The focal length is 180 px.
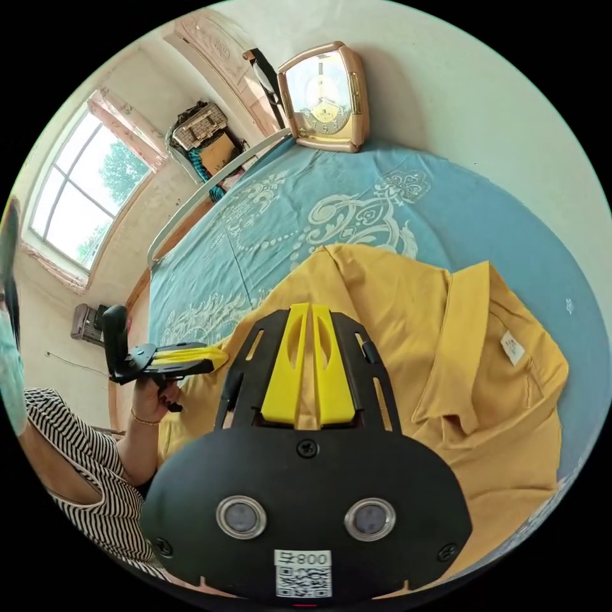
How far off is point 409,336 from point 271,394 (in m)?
0.177

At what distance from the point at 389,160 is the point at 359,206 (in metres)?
0.191

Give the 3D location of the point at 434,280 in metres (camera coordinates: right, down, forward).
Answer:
(0.146, -0.037, 0.177)

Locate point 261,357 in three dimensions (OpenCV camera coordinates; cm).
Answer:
(-2.2, 2.1, 8.0)

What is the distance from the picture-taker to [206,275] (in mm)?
421

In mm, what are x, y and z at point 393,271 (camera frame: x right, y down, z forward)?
(106, -50, 208)

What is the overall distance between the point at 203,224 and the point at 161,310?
34.8 cm

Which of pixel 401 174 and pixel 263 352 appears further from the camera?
pixel 401 174

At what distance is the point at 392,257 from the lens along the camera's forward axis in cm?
21.0

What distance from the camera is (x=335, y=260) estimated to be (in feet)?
0.817

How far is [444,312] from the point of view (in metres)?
0.164

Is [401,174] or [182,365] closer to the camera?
[182,365]

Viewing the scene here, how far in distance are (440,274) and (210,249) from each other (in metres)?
0.552

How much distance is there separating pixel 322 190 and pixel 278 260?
20.6cm

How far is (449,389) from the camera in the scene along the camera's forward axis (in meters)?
0.136

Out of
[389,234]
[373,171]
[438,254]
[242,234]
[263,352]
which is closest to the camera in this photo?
[263,352]

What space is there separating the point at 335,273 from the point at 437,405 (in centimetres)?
20.6

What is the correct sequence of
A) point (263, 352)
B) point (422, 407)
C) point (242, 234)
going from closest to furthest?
1. point (263, 352)
2. point (422, 407)
3. point (242, 234)

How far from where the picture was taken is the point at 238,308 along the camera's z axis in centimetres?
32.8

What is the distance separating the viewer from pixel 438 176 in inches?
9.60

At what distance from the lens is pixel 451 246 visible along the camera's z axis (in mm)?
201

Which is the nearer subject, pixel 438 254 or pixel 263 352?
pixel 263 352

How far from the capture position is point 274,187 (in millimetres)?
454
